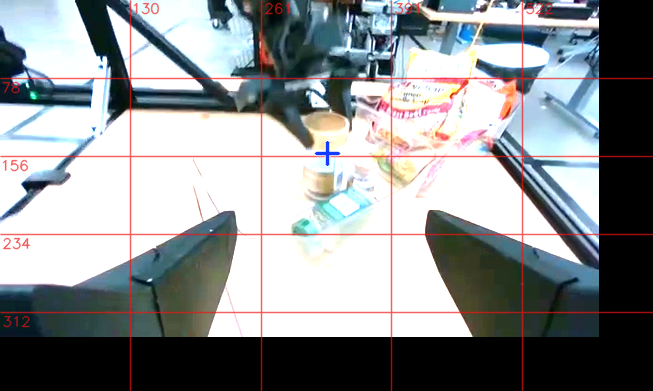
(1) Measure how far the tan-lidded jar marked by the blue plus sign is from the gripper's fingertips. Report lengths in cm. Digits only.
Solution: 25.8
